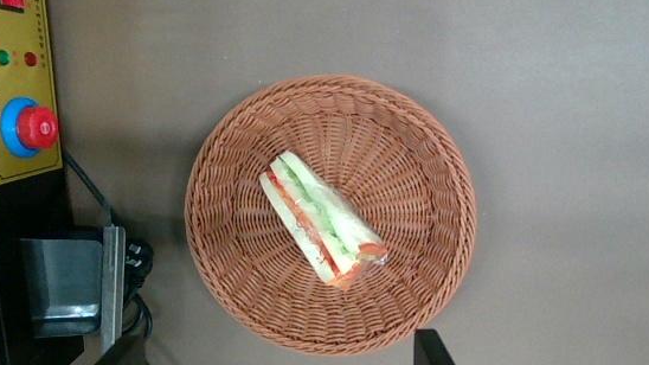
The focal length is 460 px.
The span of the round reddish-brown basket from edge to edge is 29.2cm.
Along the camera's viewing axis, the red button at pixel (x=36, y=122) is 43.5cm out.
From the lens, the round reddish-brown basket is about 48.3cm away.
